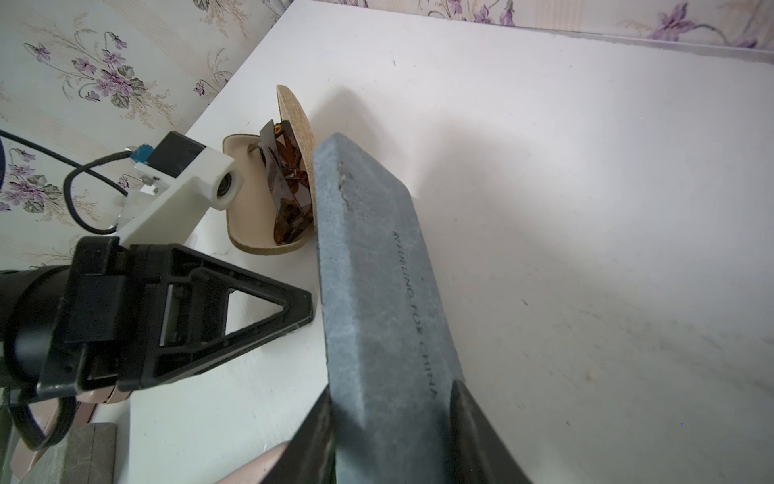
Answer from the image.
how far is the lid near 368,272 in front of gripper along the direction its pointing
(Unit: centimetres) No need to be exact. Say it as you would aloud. three centimetres
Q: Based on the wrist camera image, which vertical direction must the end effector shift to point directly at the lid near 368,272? up
